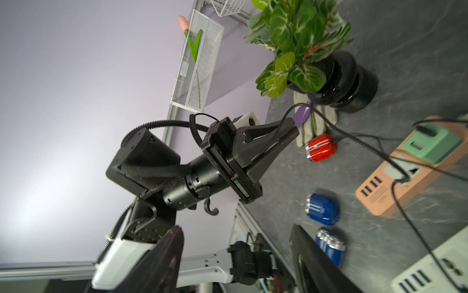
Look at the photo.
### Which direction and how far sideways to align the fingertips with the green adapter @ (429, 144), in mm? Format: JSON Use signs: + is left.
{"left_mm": -233}

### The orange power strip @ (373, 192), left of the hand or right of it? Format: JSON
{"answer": "right"}

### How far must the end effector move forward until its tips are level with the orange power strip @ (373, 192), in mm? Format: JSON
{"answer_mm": 153}

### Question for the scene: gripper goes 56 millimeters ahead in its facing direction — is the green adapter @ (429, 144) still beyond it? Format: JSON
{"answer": true}

